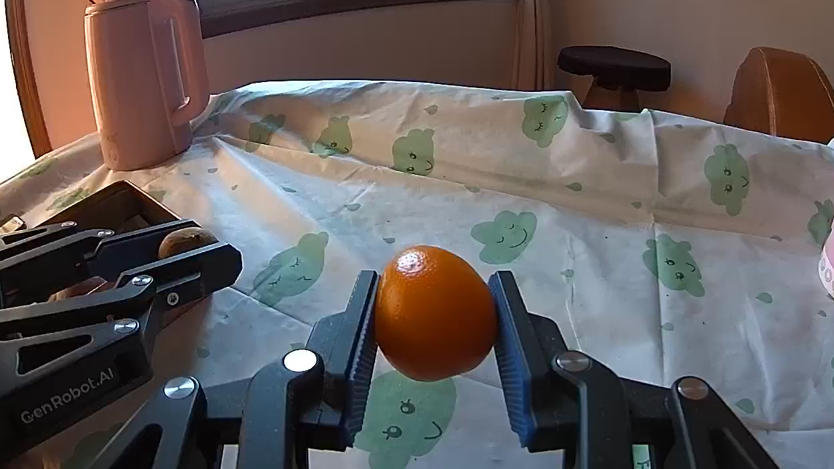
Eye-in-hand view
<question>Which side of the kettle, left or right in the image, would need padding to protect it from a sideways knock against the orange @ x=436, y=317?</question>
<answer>Right.</answer>
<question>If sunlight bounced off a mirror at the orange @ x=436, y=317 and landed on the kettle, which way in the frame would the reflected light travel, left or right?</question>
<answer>Left.</answer>
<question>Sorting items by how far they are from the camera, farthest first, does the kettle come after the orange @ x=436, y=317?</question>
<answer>No.</answer>
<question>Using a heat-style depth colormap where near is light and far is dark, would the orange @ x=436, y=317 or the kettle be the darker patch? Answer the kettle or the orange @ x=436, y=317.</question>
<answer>The kettle.</answer>
